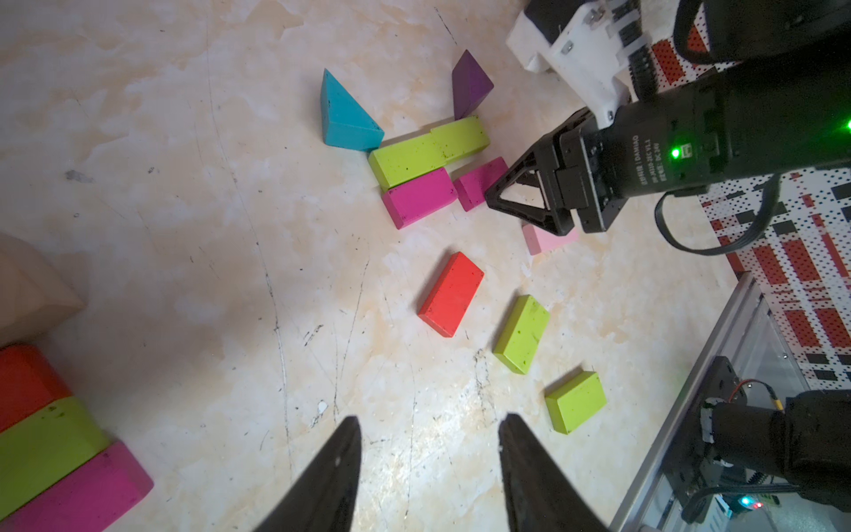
gripper aperture needed for the red wooden block at pixel (447, 302)? Tell me briefly. Answer: My estimate is 3.3 cm.
What is the length of the red wooden block at pixel (447, 302) at its widest or tallest, whichever is longer? Tell me briefly. Answer: Best guess, 6.1 cm.
What's the z-distance of the red wooden block at pixel (447, 302) from the camera? Tell me briefly. Answer: About 23.6 cm from the camera.
